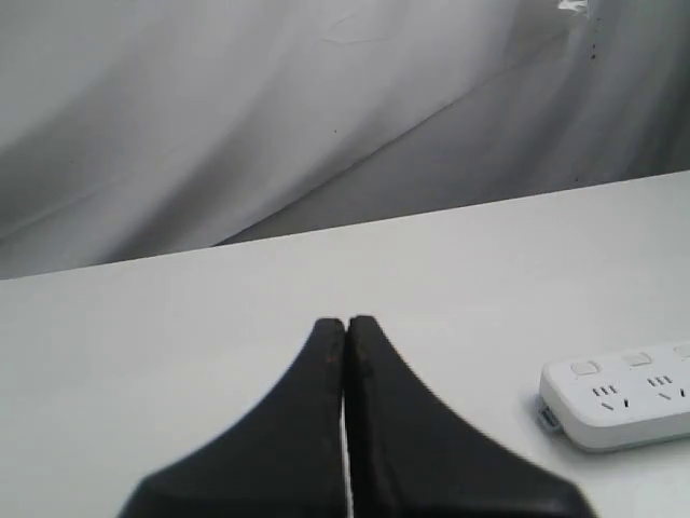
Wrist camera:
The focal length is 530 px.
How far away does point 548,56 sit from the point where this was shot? 99.9cm
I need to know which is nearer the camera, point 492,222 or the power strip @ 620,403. the power strip @ 620,403
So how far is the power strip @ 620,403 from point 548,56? 79.7cm
